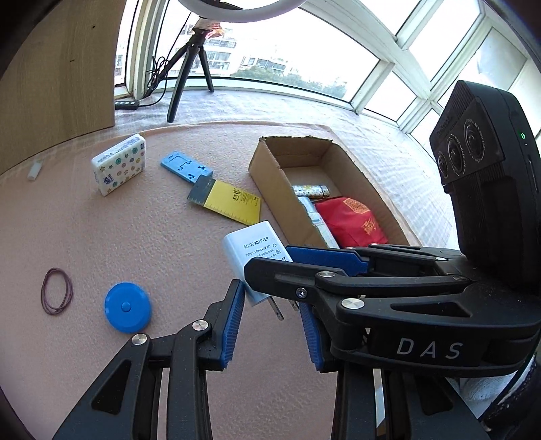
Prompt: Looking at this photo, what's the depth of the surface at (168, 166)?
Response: 258 millimeters

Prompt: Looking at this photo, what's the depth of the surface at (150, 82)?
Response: 298 millimeters

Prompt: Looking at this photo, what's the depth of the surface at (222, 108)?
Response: 402 millimeters

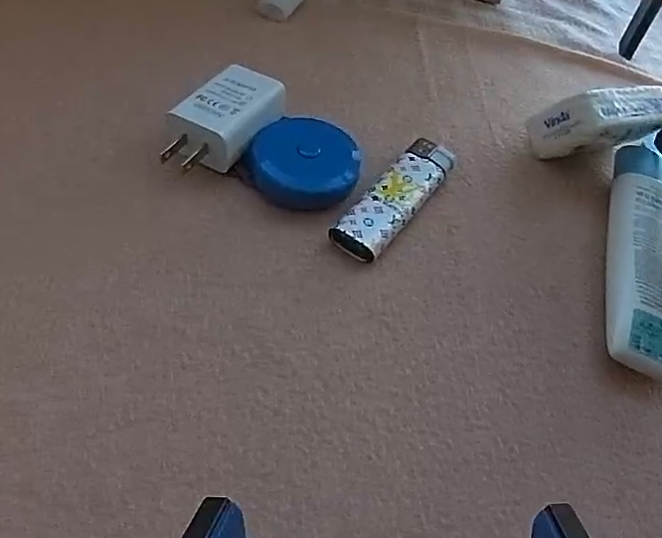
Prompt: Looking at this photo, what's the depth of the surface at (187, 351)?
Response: 221 millimeters

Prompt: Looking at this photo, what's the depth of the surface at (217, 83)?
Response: 274 millimeters

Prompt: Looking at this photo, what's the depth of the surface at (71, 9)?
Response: 332 millimeters

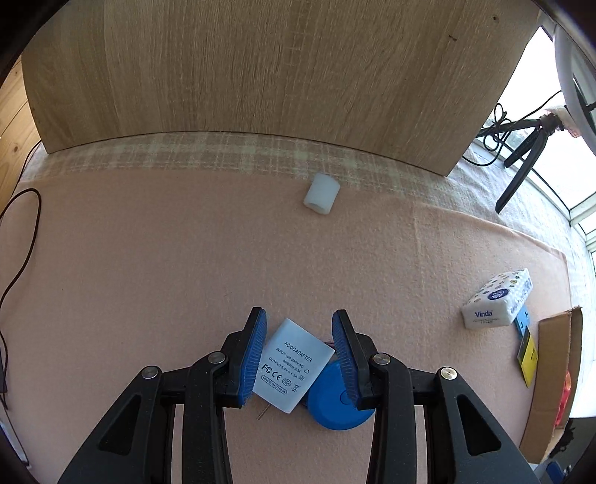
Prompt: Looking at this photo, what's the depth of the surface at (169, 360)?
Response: 121 millimeters

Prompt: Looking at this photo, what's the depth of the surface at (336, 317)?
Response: 109 millimeters

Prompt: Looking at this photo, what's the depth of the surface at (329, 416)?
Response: 114 millimeters

